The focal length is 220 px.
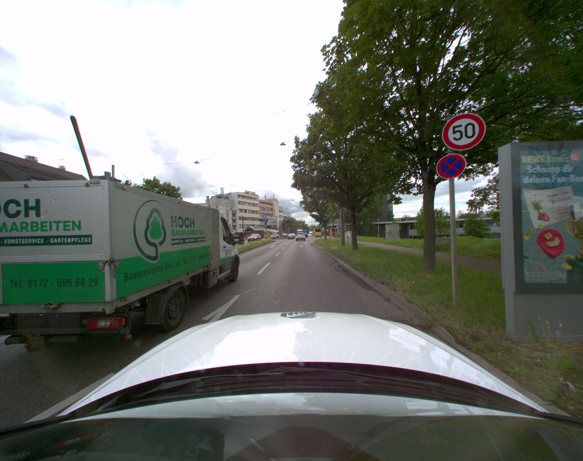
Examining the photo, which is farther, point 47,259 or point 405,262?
point 405,262

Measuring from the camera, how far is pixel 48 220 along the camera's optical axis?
1664 mm

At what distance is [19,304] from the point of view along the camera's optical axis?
1.47 metres

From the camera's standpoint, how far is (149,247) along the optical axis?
2766mm

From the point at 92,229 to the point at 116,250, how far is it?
1.11 ft

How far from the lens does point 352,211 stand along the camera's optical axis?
1424cm

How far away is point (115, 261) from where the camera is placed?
2.25 m

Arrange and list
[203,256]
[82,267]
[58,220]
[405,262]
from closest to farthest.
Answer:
[58,220]
[82,267]
[203,256]
[405,262]

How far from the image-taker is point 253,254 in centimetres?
1568

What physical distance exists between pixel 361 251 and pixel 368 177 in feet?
14.8

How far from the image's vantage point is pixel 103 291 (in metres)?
2.12

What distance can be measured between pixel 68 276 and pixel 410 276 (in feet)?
21.3

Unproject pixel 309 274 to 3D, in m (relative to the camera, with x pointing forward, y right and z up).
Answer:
(7.74, 0.48, -1.58)

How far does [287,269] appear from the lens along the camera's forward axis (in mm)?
8873

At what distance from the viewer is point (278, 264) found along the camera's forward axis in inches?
414

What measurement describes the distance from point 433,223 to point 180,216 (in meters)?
6.40

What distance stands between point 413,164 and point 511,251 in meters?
4.18

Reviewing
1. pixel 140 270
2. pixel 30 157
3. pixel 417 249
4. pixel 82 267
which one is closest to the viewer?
pixel 30 157

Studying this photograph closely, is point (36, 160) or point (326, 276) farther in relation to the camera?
point (326, 276)

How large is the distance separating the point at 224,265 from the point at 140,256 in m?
3.34

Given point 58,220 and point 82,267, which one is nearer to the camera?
point 58,220

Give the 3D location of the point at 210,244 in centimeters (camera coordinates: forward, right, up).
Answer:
(502, -196, -35)

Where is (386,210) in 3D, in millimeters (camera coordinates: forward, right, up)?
(62059, 26027, 5144)
